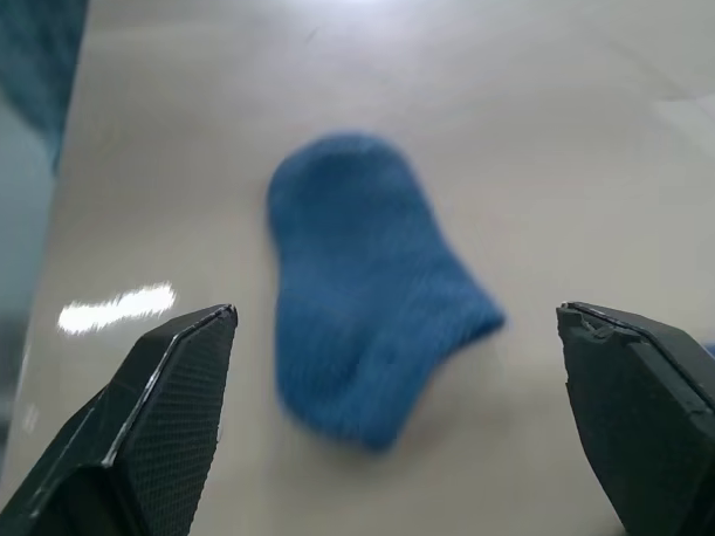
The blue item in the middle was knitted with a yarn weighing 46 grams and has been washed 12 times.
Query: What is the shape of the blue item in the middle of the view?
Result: It is a short, bent shape with a rounded toe end.
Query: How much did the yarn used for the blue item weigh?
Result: 46 grams
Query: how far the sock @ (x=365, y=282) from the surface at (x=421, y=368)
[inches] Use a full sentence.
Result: The Euclidean distance from the sock @ (x=365, y=282) to the surface at (x=421, y=368) measures 1.9 in.
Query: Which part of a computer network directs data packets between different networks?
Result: A router
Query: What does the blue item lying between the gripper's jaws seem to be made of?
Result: Soft fabric
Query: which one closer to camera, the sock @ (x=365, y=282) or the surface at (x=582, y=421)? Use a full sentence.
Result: Comparing how far the sock @ (x=365, y=282) and the surface at (x=582, y=421) are from the camera, the nearer is the surface at (x=582, y=421).
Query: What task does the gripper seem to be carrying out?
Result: Picking up a sock
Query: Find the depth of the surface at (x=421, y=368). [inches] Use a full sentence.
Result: Seen from the camera, the surface at (x=421, y=368) lies at a depth of 6.1 in.
